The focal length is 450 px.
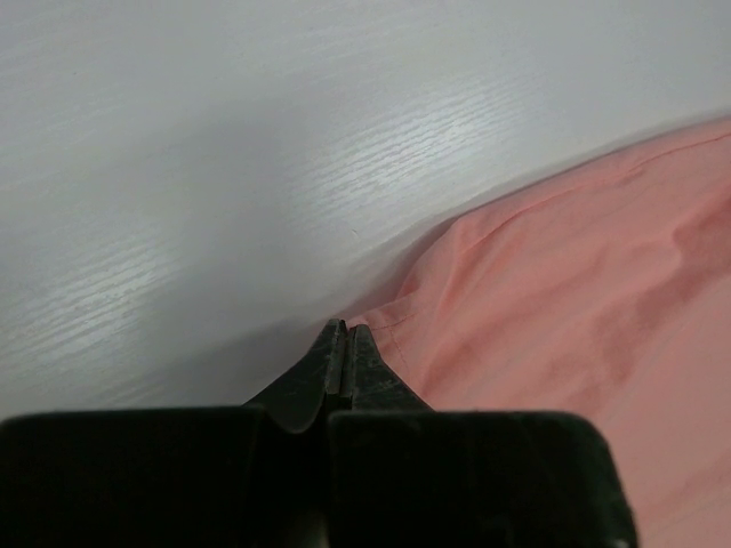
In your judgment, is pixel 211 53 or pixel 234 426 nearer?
pixel 234 426

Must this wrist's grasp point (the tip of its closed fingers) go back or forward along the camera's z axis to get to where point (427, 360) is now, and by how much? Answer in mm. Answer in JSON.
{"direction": "forward", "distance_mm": 28}

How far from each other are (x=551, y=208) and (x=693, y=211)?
0.275 feet

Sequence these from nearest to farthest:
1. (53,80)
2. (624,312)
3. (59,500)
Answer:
(59,500), (53,80), (624,312)

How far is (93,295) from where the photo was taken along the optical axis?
0.139m

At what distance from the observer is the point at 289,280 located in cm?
15.9

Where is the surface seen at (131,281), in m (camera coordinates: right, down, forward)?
(-0.076, 0.000, 0.142)

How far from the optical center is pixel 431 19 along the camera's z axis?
0.544 ft

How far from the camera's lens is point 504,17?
176 millimetres

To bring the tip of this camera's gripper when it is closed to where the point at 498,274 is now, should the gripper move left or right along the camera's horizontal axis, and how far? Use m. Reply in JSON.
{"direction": "right", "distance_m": 0.060}

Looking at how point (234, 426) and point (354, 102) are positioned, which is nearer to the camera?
point (234, 426)

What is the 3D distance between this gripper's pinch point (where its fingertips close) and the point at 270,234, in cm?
4.3

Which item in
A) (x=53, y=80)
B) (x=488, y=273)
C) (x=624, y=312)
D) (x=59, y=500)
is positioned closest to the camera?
(x=59, y=500)

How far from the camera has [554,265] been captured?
194mm

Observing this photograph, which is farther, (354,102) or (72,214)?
(354,102)

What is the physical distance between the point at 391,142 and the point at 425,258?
0.046 meters

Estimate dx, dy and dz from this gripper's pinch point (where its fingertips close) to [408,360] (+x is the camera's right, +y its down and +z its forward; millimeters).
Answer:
(21, 15, 24)

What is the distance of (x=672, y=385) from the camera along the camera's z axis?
225mm

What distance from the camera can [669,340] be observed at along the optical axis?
219 millimetres

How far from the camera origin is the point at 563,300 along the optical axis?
0.650 feet

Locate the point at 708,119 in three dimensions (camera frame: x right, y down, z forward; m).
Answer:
(0.168, -0.080, 0.219)

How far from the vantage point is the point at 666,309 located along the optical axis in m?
0.217

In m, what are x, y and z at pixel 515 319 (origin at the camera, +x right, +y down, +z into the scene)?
(0.063, 0.017, 0.191)

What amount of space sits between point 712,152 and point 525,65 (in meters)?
0.113

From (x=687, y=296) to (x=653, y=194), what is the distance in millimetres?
55

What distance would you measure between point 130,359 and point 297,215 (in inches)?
2.86
